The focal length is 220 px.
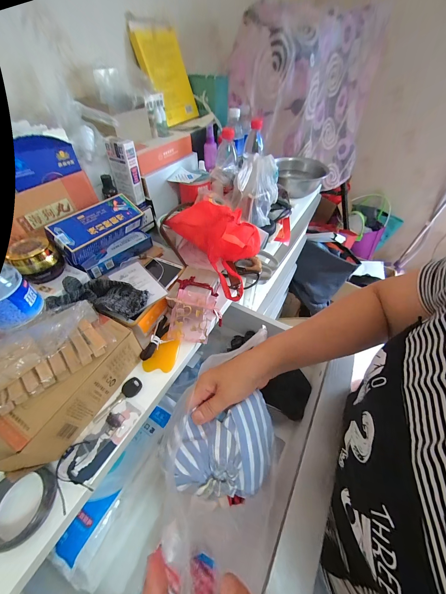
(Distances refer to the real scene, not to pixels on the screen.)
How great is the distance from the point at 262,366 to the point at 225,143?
564 mm

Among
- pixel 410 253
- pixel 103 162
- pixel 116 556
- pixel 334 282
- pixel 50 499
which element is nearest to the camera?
pixel 50 499

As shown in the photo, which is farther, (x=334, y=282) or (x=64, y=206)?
(x=334, y=282)

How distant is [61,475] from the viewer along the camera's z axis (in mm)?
270

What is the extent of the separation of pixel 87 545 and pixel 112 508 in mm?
44

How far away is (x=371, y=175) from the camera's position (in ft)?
4.786

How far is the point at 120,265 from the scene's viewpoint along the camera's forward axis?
1.388 feet

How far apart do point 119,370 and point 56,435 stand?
0.096 meters

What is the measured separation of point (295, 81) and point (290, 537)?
38.36 inches

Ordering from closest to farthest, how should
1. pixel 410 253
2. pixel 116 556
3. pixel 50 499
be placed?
pixel 50 499, pixel 116 556, pixel 410 253

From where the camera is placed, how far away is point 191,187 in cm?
56.3

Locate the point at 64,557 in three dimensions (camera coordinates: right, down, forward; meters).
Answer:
(-0.207, 0.340, 0.290)

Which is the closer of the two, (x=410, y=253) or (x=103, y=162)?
(x=103, y=162)

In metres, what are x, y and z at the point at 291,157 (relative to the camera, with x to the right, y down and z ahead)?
(0.249, -0.506, 0.805)

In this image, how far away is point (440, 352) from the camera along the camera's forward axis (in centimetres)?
19.7

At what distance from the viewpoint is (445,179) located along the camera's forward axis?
1.336 m

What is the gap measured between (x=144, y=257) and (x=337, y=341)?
375 millimetres

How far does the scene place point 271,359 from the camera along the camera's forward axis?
0.298 metres

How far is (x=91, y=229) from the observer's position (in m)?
0.383

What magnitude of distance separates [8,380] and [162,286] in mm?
227

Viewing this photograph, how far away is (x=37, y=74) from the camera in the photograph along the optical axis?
39.0cm

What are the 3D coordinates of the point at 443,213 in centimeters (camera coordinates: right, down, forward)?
(128.1, -48.6, 129.3)
